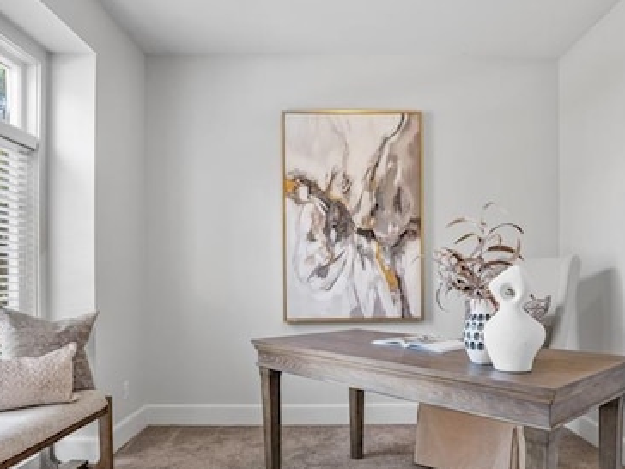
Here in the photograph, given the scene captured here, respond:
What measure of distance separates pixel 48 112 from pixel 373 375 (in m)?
2.39

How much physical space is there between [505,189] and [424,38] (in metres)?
1.15

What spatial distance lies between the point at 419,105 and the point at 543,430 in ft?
8.56

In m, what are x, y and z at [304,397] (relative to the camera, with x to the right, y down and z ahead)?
(-0.05, 1.16, 3.29)

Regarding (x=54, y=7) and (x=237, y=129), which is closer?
(x=54, y=7)

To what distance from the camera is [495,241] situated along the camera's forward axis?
328cm

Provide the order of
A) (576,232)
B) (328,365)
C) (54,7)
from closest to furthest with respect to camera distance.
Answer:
(328,365)
(54,7)
(576,232)

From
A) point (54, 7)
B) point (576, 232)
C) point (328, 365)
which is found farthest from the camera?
point (576, 232)

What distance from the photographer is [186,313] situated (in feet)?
11.1

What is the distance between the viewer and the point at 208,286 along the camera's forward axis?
340cm

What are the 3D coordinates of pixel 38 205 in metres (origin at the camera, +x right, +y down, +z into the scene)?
(-1.51, -0.15, 2.81)

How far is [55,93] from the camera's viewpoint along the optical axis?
2.93 meters

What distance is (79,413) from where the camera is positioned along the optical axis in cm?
221

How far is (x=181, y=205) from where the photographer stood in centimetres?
347

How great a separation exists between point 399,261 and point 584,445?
1.64 metres

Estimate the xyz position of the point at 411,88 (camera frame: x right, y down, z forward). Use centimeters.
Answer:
(71, -101, 344)

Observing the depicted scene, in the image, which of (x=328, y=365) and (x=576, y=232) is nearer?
(x=328, y=365)

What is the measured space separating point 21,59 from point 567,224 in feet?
11.3

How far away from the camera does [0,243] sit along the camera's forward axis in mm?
2549

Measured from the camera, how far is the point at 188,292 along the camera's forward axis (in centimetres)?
341

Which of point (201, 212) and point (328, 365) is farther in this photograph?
point (201, 212)

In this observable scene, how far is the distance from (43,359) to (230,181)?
1698mm

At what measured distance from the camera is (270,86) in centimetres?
350
